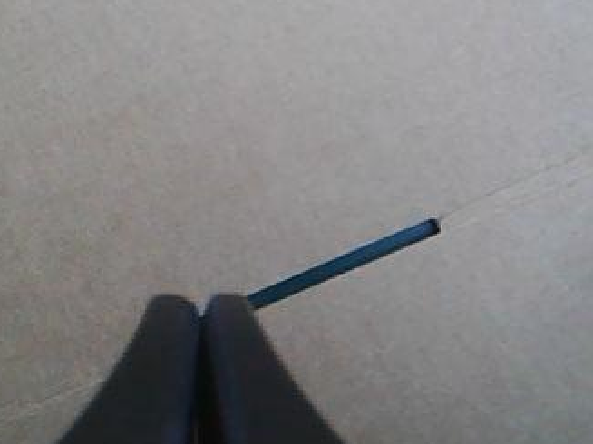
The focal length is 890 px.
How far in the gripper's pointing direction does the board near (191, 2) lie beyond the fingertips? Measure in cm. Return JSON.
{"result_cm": 10.6}

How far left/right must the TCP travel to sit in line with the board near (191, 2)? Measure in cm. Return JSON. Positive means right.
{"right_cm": -0.1}

